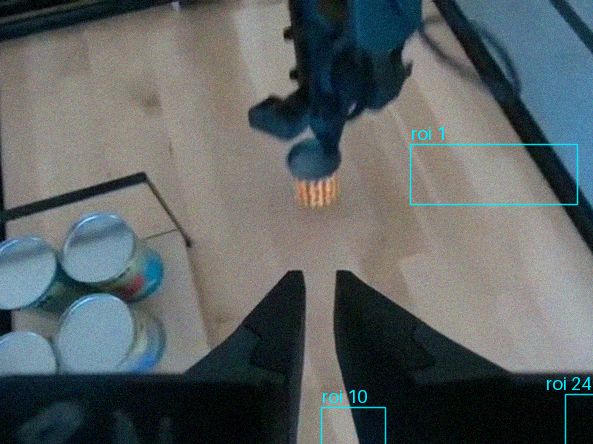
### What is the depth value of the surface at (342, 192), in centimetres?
around 54.4 cm

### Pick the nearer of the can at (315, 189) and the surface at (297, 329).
the surface at (297, 329)

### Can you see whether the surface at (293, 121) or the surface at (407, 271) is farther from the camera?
the surface at (407, 271)

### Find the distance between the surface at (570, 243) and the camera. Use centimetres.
around 52.0 cm

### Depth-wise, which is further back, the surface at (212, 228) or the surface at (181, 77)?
the surface at (181, 77)

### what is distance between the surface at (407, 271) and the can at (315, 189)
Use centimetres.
around 15.5 cm

